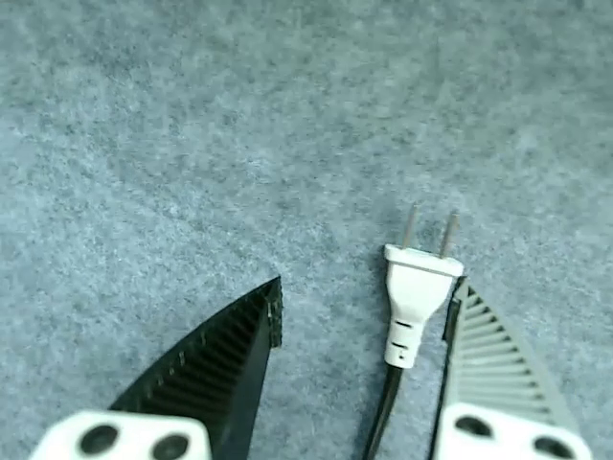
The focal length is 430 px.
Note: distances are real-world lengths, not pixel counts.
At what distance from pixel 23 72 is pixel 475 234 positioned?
169 mm

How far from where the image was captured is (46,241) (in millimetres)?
158

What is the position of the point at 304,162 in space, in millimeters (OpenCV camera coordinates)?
(-1, -24, 148)

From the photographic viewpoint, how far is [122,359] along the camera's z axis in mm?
157

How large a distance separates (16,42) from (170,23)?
0.058 m

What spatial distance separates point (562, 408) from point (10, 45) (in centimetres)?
19.9

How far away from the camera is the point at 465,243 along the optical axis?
14.3 cm

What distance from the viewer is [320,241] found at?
0.148m

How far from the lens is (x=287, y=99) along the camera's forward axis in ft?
0.484

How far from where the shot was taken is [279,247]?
0.492ft

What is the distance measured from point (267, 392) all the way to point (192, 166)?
8.3 cm

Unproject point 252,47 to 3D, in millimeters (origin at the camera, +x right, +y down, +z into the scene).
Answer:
(-19, -63, 148)

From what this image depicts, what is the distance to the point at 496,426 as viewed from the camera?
74 millimetres

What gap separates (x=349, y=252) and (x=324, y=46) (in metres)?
0.070

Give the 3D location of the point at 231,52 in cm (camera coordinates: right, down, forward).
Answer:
(-2.6, -6.1, 14.9)

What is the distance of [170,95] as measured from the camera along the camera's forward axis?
0.497ft

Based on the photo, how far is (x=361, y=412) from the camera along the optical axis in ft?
0.487

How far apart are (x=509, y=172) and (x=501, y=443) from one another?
0.095 meters
